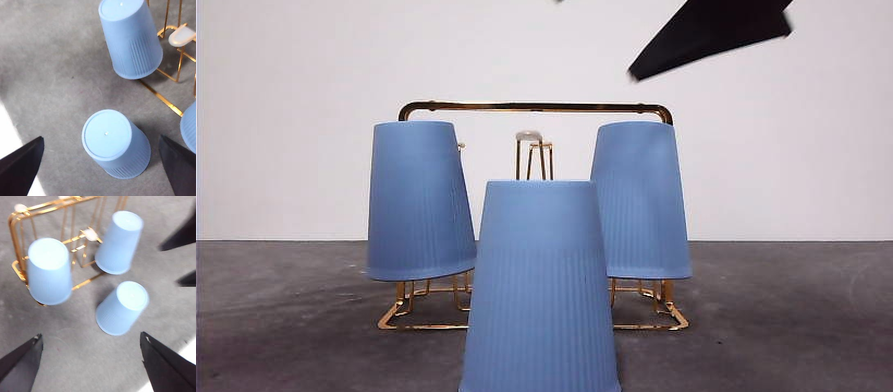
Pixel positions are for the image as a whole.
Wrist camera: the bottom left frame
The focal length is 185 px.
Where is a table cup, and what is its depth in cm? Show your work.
Pixel: (122, 308)
Edge pixels: (108, 294), (135, 321)
Size in the image = √((135 − 108)² + (321 − 294)²) = 38 px
True size ≈ 6.8 cm
Distance from the camera = focal length × true size ÷ size in the image = 185 × 6.8 ÷ 38 = 33.1 cm
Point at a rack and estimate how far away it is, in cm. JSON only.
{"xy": [14, 234], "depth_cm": 28.1}
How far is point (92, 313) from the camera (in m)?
0.405
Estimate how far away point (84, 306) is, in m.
0.409
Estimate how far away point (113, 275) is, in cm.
46.3
